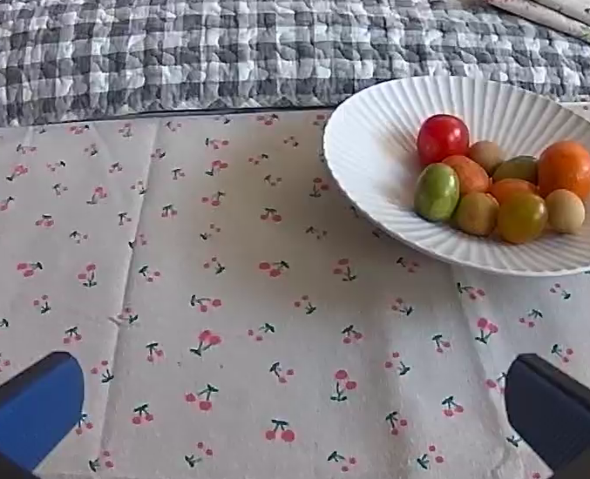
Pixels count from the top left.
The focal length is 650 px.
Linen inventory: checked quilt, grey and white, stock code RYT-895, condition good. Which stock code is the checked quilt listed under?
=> The checked quilt is listed under stock code RYT-895.
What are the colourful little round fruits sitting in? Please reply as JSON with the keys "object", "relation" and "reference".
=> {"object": "round fruits", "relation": "in", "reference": "white ribbed bowl"}
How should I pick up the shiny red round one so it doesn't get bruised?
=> Gently, without squeezing.
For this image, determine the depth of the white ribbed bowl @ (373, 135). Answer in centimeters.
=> about 44.3 cm
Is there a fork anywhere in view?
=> No, there is no fork in view.
